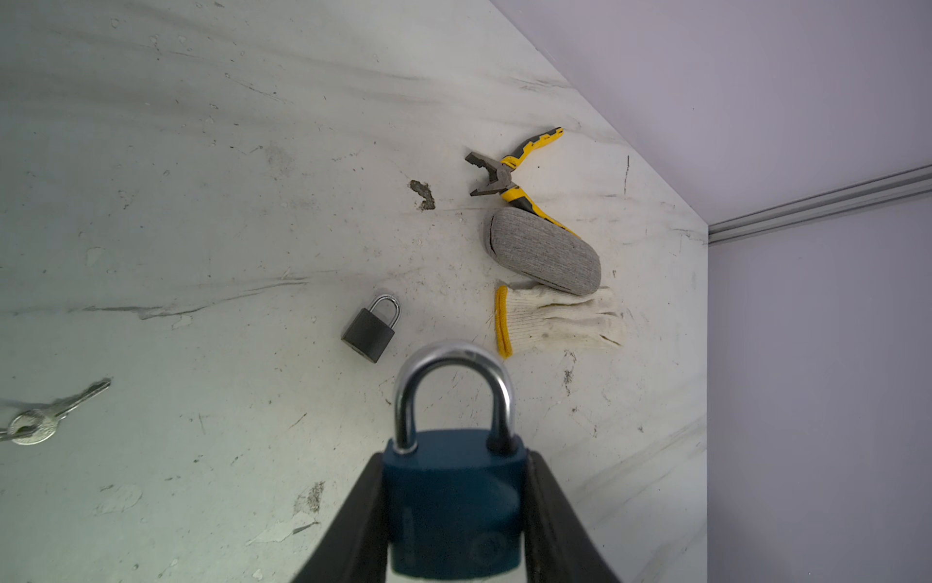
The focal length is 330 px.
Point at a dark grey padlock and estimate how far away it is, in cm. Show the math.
Position in the image: (367, 334)
Edge pixels: (358, 313), (392, 336)
Span in the image = √((392 - 358)² + (336 - 313)²) = 41 px
True span ≈ 3.2 cm
Distance = focal length · true span / span in the image = 330 · 3.2 / 41 = 25.8 cm
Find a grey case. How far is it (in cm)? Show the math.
Position in the image: (539, 249)
Edge pixels: (533, 279), (556, 226)
Span in the image = √((556 - 533)² + (279 - 226)²) = 58 px
True span ≈ 6.1 cm
Distance = focal length · true span / span in the image = 330 · 6.1 / 58 = 34.7 cm
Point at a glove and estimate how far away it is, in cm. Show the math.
Position in the image: (545, 318)
Edge pixels: (556, 290), (561, 349)
Span in the image = √((561 - 556)² + (349 - 290)²) = 59 px
True span ≈ 6.5 cm
Distance = focal length · true span / span in the image = 330 · 6.5 / 59 = 36.4 cm
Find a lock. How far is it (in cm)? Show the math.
Position in the image: (451, 472)
Edge pixels: (383, 460), (525, 460)
Span in the image = 525 - 383 = 142 px
True span ≈ 3.6 cm
Distance = focal length · true span / span in the image = 330 · 3.6 / 142 = 8.4 cm
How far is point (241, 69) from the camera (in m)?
0.25
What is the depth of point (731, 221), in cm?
65.7
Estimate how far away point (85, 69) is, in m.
0.20
